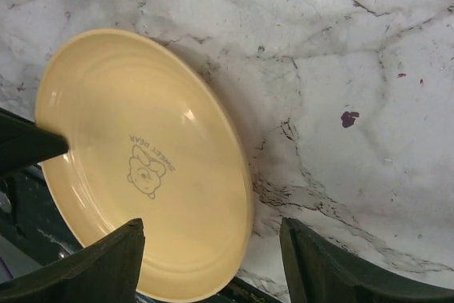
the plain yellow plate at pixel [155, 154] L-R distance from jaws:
5 cm to the left
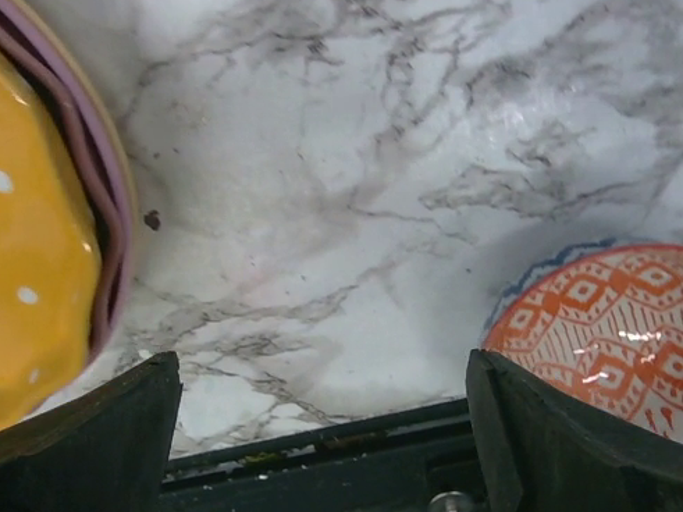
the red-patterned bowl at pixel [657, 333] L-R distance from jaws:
15 cm to the right
